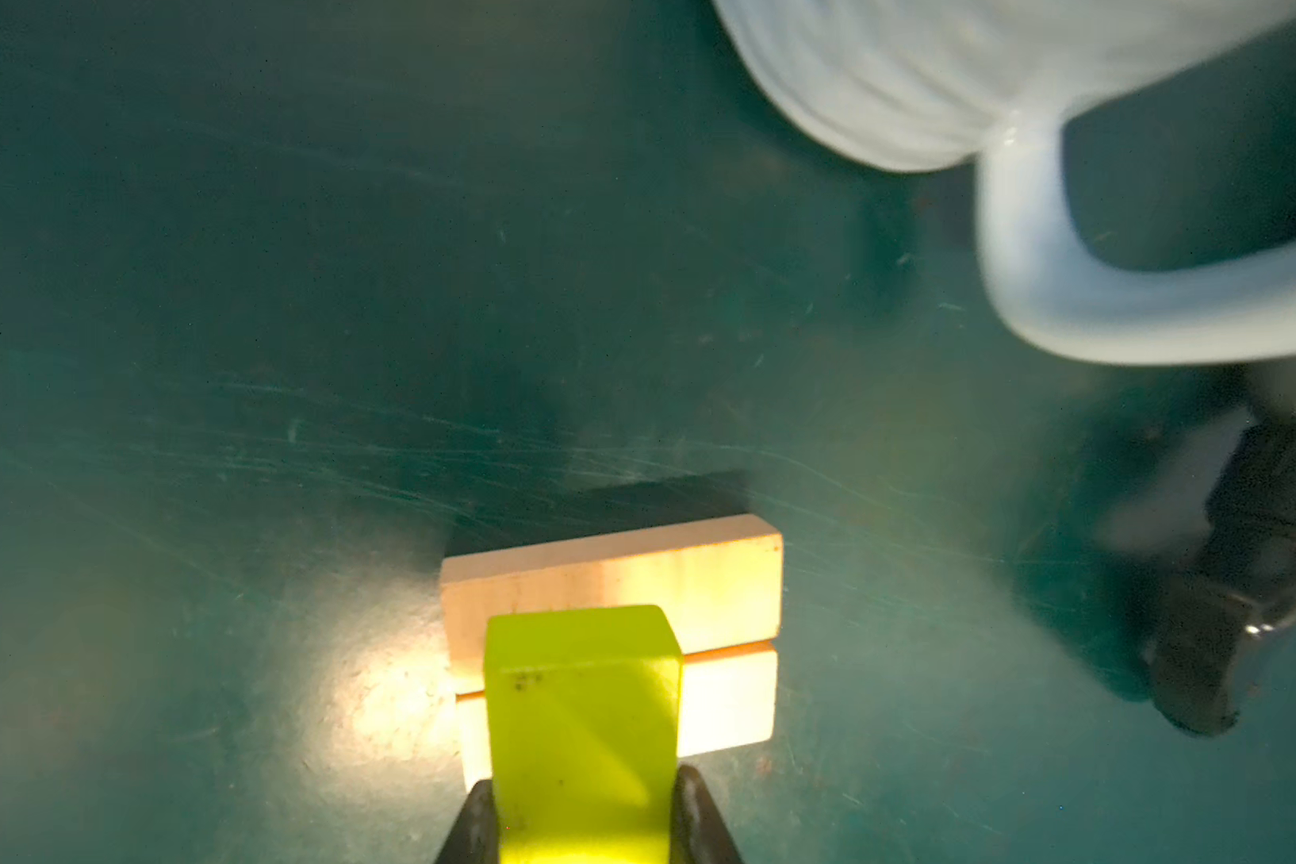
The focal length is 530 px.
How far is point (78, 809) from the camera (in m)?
0.122
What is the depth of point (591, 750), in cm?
8.3
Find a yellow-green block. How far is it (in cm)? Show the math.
Pixel: (583, 673)
Edge pixels: (492, 762), (676, 762)
Span in the image = 676 - 492 = 184 px
Actual span ≈ 2.9 cm
Depth = focal length × actual span / span in the image = 530 × 2.9 / 184 = 8.4 cm
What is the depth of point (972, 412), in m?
0.133
